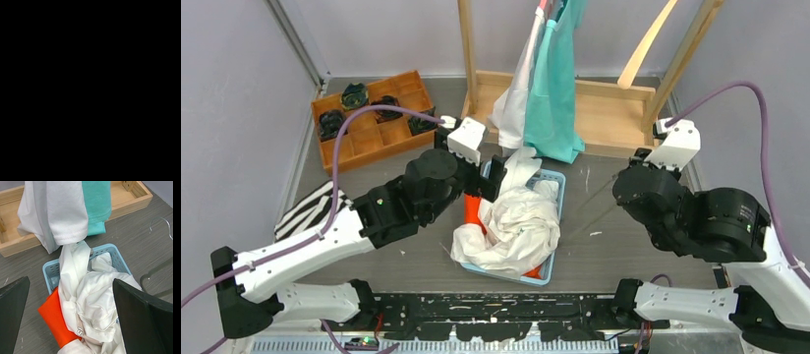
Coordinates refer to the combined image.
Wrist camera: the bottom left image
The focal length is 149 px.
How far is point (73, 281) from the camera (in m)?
0.353
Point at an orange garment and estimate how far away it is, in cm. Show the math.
Position in the image: (56, 317)
Endpoints: (47, 298), (68, 343)
Apparent size = √((68 - 47)² + (343 - 298)²) = 50 px
Real size ≈ 10.1 cm
Depth = focal length × real size / apparent size = 149 × 10.1 / 50 = 30.1 cm
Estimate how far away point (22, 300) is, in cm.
13.0
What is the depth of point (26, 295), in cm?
14.3
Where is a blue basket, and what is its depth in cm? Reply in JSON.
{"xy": [48, 269], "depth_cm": 39.5}
